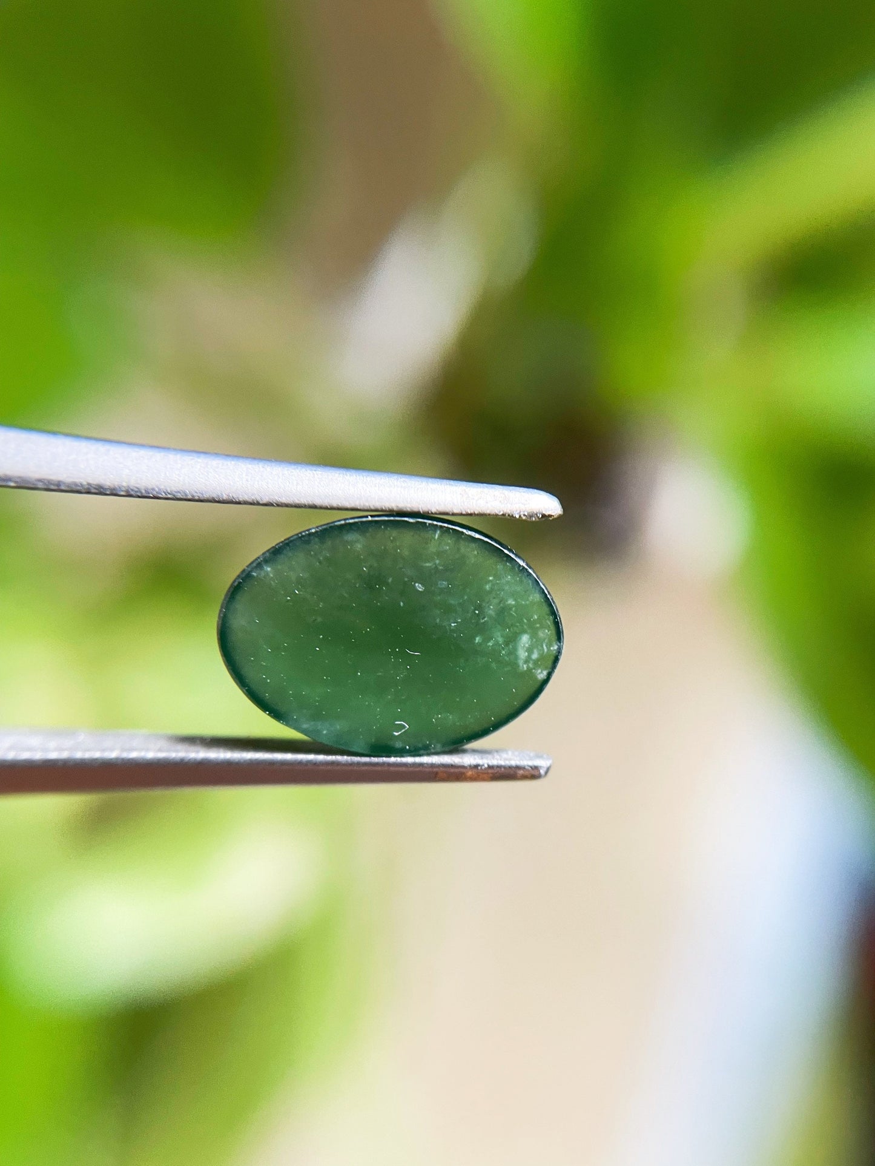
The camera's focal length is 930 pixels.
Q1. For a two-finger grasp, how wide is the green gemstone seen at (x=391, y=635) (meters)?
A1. Approximately 0.009 m

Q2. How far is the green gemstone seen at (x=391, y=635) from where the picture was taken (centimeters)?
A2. Approximately 3.5 cm

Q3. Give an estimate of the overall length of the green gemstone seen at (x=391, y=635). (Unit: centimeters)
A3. Approximately 1.3 cm

